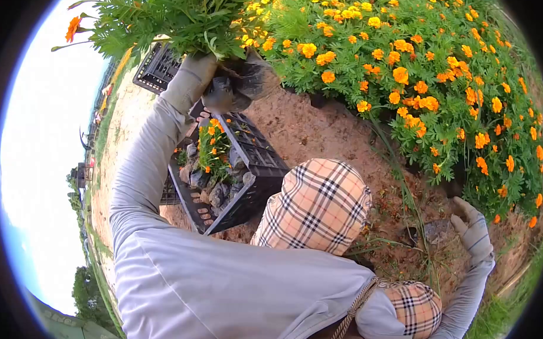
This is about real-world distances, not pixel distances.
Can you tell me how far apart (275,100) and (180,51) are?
675 millimetres

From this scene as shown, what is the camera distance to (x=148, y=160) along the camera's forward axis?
0.697 feet

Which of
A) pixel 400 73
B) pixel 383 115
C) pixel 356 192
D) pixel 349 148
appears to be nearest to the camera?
pixel 356 192

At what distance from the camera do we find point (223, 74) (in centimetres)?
23.5

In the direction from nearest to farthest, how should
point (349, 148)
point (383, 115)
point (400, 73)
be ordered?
point (400, 73) < point (383, 115) < point (349, 148)

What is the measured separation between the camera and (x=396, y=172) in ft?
1.71

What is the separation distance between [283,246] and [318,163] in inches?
6.77

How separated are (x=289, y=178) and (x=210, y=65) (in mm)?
240

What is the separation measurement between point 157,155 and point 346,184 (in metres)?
0.28

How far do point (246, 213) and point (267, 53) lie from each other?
0.62 meters

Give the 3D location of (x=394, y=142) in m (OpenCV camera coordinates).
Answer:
(0.435, -0.099, 0.535)

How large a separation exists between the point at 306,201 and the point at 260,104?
2.291ft

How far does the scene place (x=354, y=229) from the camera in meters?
0.28

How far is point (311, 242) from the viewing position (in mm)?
288

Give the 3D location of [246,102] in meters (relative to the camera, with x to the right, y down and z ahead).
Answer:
(-0.049, -0.129, 0.333)

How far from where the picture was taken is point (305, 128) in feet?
2.34

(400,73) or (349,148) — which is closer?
(400,73)

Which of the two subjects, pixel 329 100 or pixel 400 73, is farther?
pixel 329 100

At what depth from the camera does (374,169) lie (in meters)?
0.57

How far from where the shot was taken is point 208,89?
0.821ft

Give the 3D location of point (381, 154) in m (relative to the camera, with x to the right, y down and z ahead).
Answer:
(0.381, -0.054, 0.552)

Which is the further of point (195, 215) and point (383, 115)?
point (195, 215)

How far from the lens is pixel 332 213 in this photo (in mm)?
259
